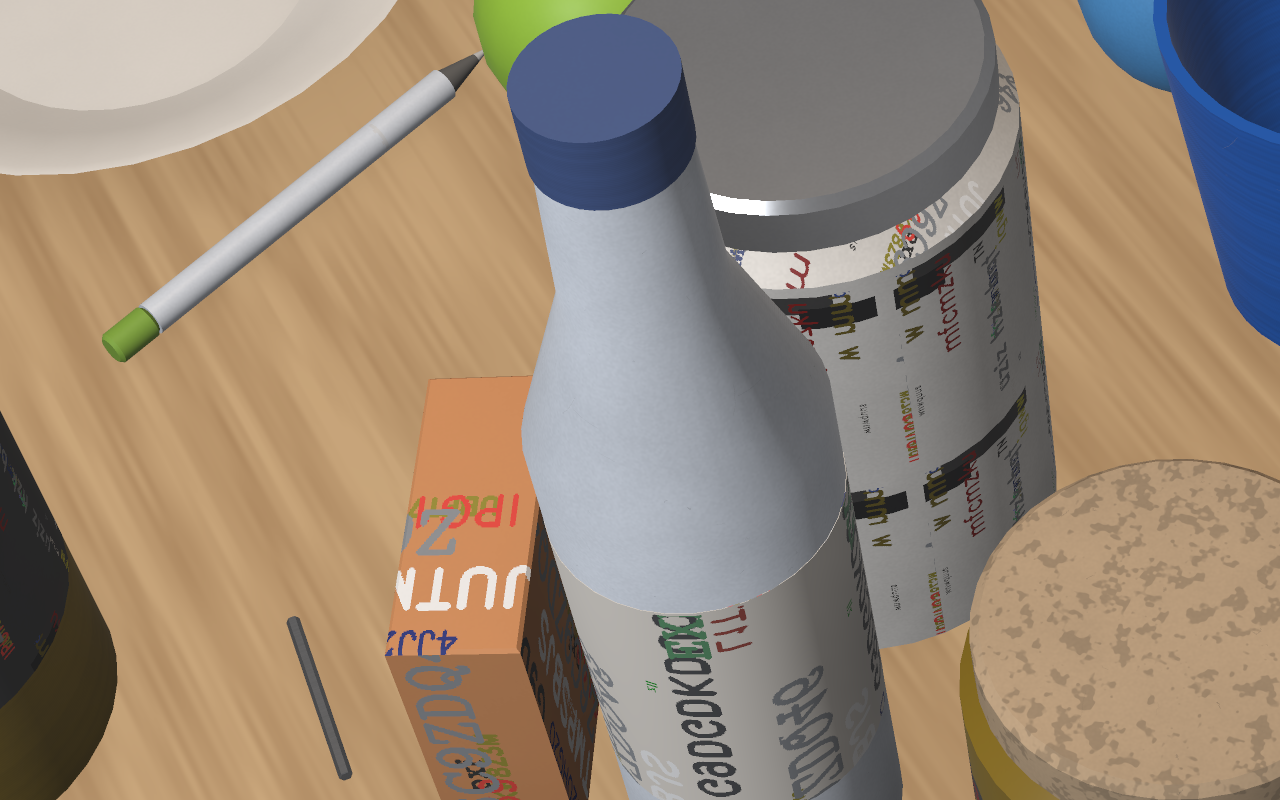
From where the camera stands, is the box @ column 487, row 610 or the pen @ column 285, row 210 closer?
The box.
I want to know how far the bottle @ column 687, row 454 is from the camera. I need it in inches.
23.6 inches.
Give me the range from the camera to the spot at column 406, row 644. I need it in inches.
26.8 inches.
Along the viewing direction, how far away is the spot at column 1210, row 751? I need it in inches.
24.2 inches.
Let me check the distance from the box @ column 487, row 610 to the bottle @ column 687, row 454. I need it in inches.
3.8 inches.
I need to know: is the spot at column 630, row 771 nearer the camera than the spot at column 642, row 465 is? Write 1 for yes and 0 for no.
0
I'd like to know the distance between the pen @ column 285, row 210 and the spot at column 90, row 763. I need it in inches.
6.5 inches.
From the camera's point of view, is the spot at column 1131, row 755 or the spot at column 90, row 763 farther away?
The spot at column 90, row 763.
